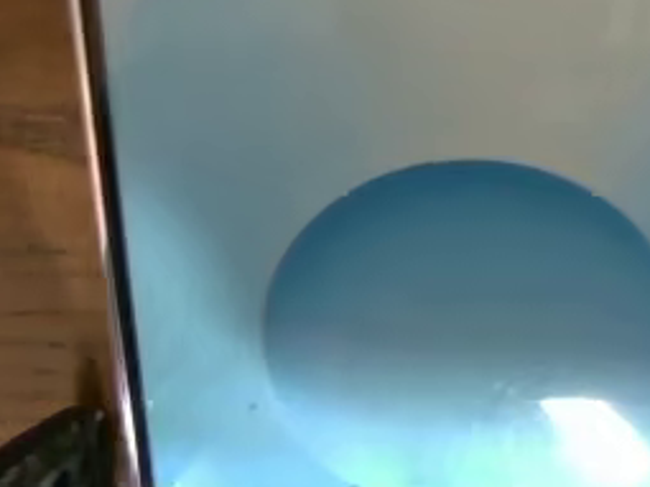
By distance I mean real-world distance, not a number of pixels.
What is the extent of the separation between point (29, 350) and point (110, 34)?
0.042 m

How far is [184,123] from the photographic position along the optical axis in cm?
7.3

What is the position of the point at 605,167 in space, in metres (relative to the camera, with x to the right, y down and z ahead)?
(0.024, -0.007, 0.069)

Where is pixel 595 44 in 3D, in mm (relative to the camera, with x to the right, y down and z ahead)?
(22, -16, 64)

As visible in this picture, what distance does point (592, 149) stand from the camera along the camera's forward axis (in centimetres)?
6.9

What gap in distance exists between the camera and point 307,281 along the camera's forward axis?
3.09 inches

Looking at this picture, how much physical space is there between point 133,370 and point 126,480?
0.024 metres

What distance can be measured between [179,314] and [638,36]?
4.9cm

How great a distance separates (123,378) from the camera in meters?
0.088

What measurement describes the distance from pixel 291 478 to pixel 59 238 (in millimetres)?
34

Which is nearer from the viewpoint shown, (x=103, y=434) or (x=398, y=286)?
(x=398, y=286)

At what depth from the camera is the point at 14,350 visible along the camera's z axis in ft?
0.318

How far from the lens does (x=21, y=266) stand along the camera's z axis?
0.092m

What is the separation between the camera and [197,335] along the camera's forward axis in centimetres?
8.3

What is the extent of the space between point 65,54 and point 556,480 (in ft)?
0.212

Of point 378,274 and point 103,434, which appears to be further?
point 103,434

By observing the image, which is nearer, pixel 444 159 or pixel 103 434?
pixel 444 159

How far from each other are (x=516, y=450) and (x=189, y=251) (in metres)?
0.038

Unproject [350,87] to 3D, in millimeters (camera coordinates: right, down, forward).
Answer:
(2, -13, 69)

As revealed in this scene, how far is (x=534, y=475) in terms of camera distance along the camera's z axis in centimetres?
8.6

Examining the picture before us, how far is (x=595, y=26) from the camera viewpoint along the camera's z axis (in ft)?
0.209
